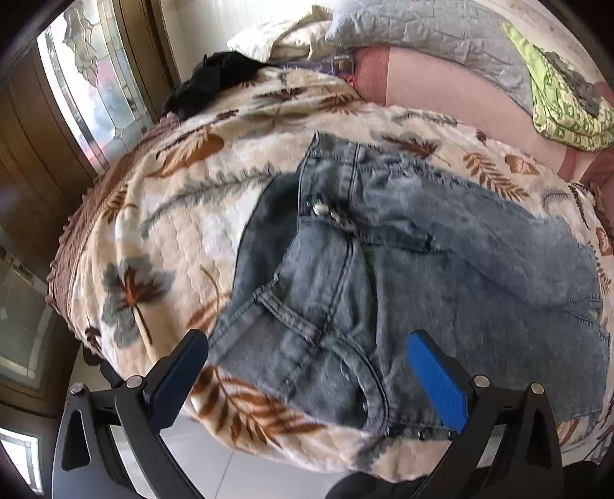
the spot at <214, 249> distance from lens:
25.2 cm
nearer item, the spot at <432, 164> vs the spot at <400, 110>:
The spot at <432, 164>
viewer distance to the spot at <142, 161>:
36.1 cm
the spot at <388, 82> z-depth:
45.4 cm
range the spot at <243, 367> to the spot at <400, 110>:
61.8 cm
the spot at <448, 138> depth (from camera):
38.6 cm
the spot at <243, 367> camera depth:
16.8 cm
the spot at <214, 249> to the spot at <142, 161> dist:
31.8 cm
